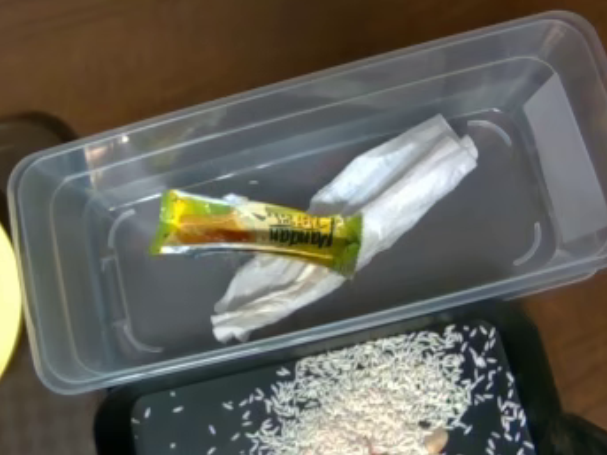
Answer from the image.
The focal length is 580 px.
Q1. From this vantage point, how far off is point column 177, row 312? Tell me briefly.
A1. The estimated depth of point column 177, row 312 from the camera is 15.0 inches.

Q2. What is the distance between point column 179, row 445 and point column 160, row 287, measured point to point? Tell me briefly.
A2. Going straight from point column 179, row 445 to point column 160, row 287 covers 4.1 inches.

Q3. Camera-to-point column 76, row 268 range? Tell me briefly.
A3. Point column 76, row 268 has a depth from the camera of 13.5 inches.

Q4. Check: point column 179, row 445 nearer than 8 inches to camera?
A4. No

